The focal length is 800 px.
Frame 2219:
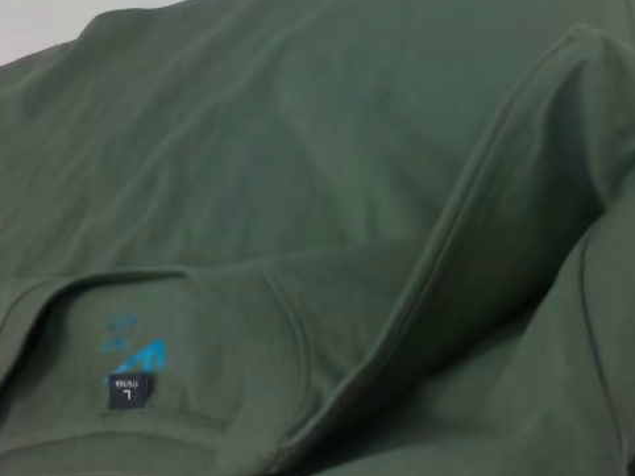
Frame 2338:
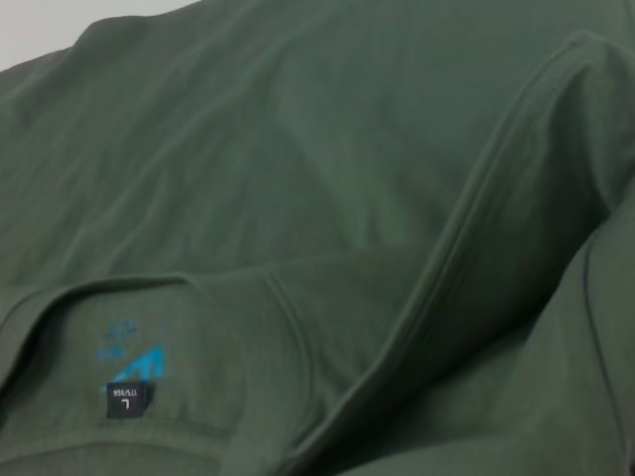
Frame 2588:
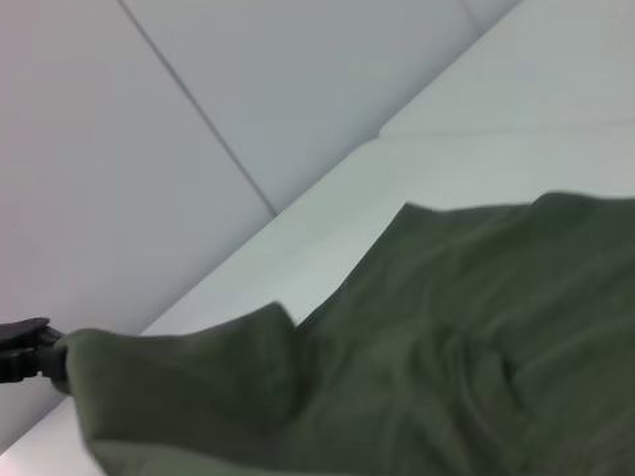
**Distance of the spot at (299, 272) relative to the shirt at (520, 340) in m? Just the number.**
0.344

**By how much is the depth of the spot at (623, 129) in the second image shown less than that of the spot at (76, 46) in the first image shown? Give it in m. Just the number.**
0.279

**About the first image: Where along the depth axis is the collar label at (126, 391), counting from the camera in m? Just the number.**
0.327

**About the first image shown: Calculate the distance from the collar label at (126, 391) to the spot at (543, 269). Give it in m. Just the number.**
0.173

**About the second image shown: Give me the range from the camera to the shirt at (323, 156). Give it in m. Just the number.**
0.375

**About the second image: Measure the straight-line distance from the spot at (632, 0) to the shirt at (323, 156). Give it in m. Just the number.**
0.157

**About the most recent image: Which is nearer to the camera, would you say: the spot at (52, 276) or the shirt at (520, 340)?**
shirt at (520, 340)

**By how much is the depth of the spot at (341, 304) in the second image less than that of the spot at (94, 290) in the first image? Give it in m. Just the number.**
0.075

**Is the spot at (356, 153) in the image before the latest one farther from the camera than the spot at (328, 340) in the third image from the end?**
Yes

